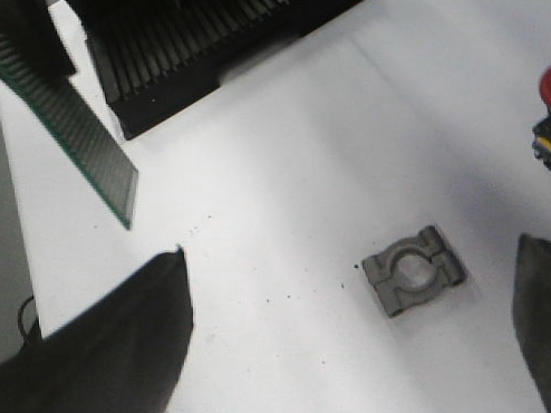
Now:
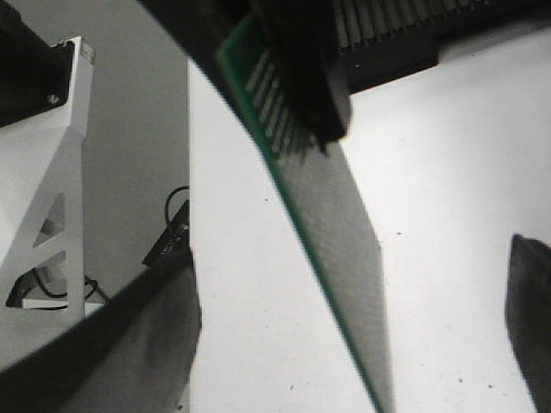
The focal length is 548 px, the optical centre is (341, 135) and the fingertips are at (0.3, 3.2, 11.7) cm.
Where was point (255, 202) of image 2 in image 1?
[86, 230]
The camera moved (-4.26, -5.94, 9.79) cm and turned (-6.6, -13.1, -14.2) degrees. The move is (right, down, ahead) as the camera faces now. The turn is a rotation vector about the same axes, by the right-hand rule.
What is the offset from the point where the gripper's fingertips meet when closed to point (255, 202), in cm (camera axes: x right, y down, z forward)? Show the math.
Same point in image 1: (86, 230)
Lens distortion: small
With the camera's turn undone = (86, 230) rotated by (6.6, 13.1, 14.2) degrees = (220, 117)
Shift in y = 117 - 202 = -85 px
Pixels from centre = 117 - 135 = -18 px
Depth = (focal length · move down - pixels from centre · move ahead) / shift = (548 · (-5.94) - (-18) · 9.79) / (-85) = (-3255.12 - (-176.22)) / (-85) = -3078.9 / (-85) = 36.2 cm
Right of the camera = (x - centre x) · depth / focal length = (255 - 341) · 36.2 / 548 = -5.7 cm
Down from the camera = (y - centre y) · depth / focal length = (202 - 135) · 36.2 / 548 = 4.4 cm
Offset = (right, down, depth) - fingertips = (-5.7, 4.4, 36.2) - (0.3, 3.2, 11.7) = (-6.0, 1.2, 24.5) cm
Between the fingers? no
